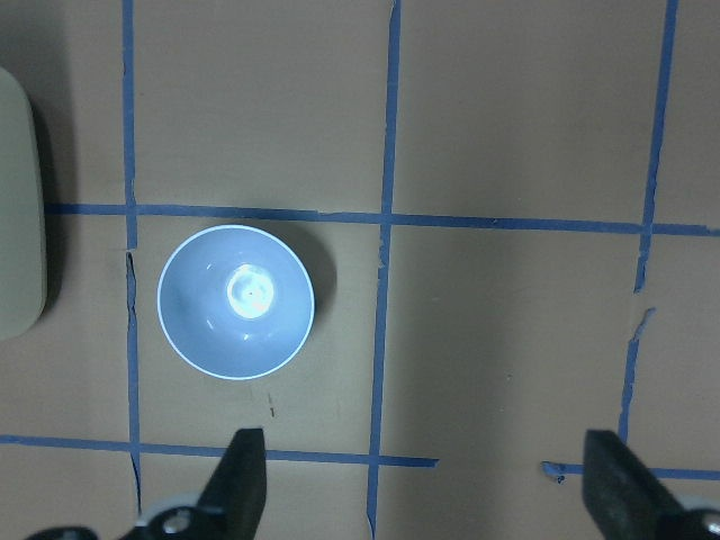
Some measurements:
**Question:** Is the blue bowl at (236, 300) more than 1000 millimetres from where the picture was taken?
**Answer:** no

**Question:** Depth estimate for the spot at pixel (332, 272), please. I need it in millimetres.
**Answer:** 500 millimetres or so.

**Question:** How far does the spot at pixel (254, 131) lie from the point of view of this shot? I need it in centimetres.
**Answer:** Close to 48.3 centimetres.

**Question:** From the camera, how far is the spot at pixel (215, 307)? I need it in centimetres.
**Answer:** Its depth is about 49.7 centimetres.

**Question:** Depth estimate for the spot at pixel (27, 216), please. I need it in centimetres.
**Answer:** 46.8 centimetres or so.

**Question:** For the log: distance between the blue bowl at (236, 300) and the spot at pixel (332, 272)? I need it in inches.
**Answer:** The distance is about 3.8 inches.

